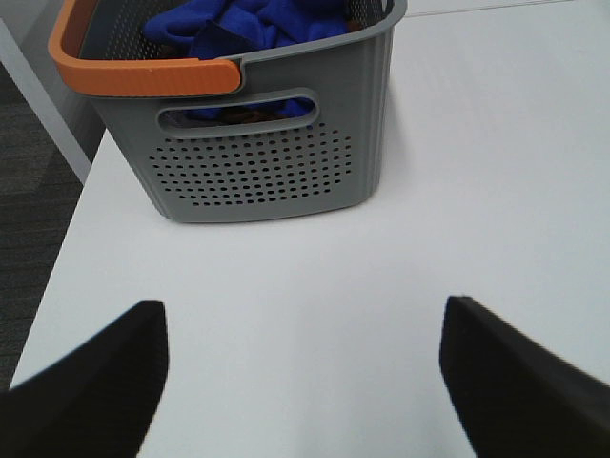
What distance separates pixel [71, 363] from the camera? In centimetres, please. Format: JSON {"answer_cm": 8.6}
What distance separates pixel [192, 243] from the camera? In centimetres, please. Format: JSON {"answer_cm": 45.5}
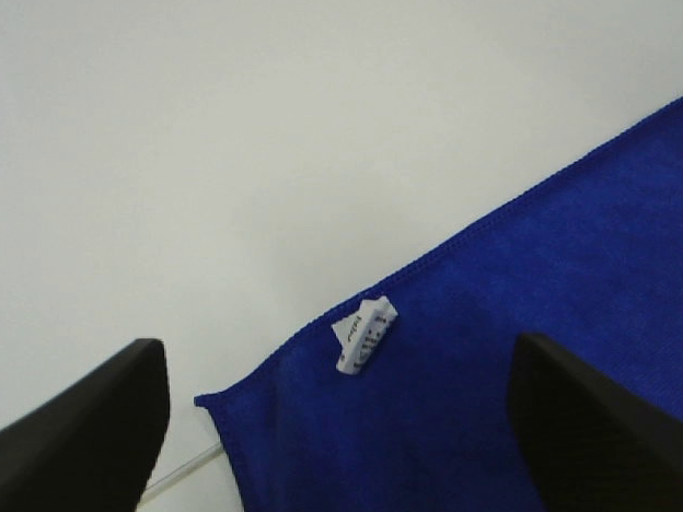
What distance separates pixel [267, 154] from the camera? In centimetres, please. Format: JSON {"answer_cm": 29.5}
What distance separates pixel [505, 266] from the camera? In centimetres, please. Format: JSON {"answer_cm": 22.3}
